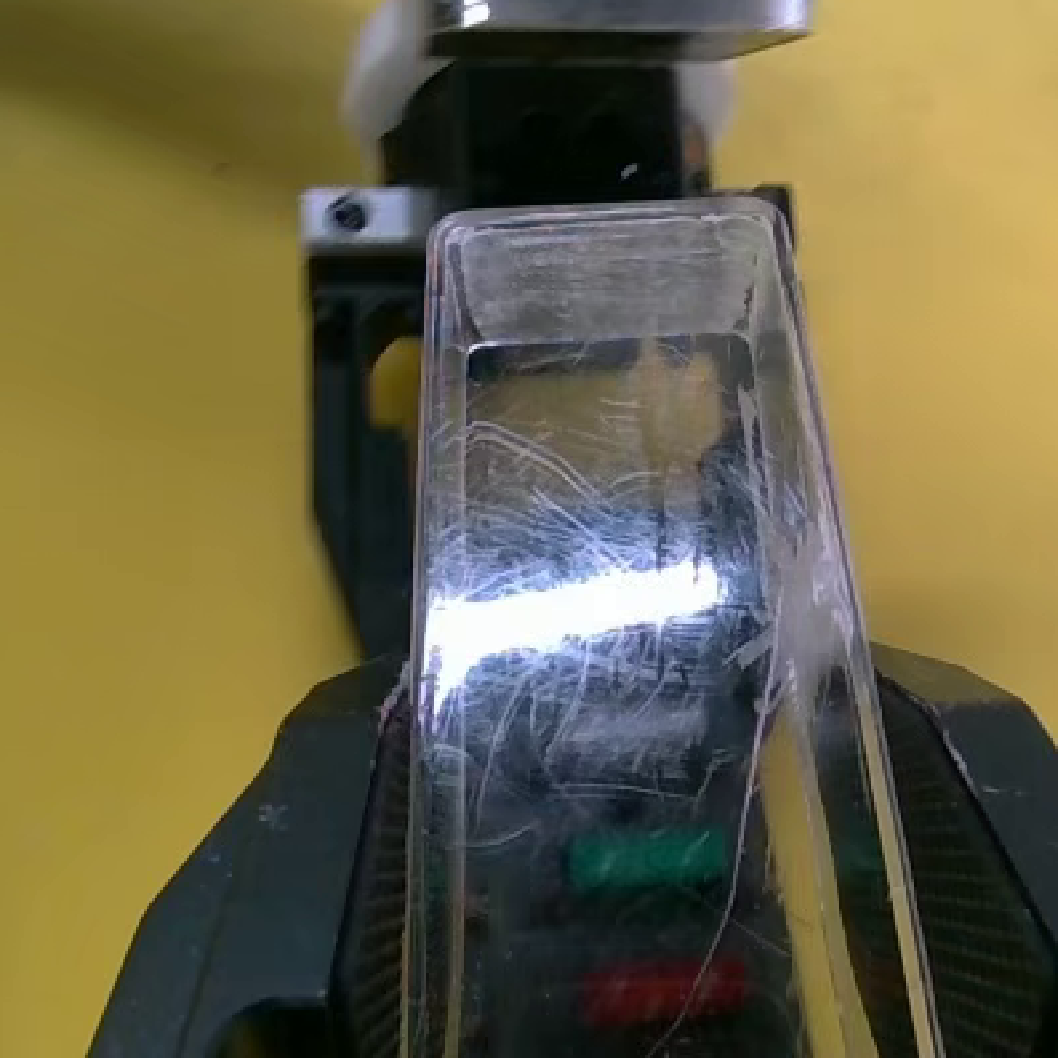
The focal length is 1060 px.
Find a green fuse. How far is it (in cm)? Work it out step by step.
Location: (670, 856)
Opposite edges: (568, 864), (722, 855)
Size in pixels = sqrt((722 - 568)^2 + (864 - 855)^2) = 154 px
True size: about 1.2 cm
Depth = focal length * true size / size in pixels = 1060 * 1.2 / 154 = 8.3 cm
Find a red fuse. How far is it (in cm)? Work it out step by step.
Location: (646, 990)
Opposite edges: (585, 999), (747, 982)
Size in pixels = sqrt((747 - 585)^2 + (999 - 982)^2) = 163 px
True size: about 1.3 cm
Depth = focal length * true size / size in pixels = 1060 * 1.3 / 163 = 8.5 cm
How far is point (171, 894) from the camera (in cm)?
6.4
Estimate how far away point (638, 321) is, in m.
0.113
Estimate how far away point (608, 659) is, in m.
0.093
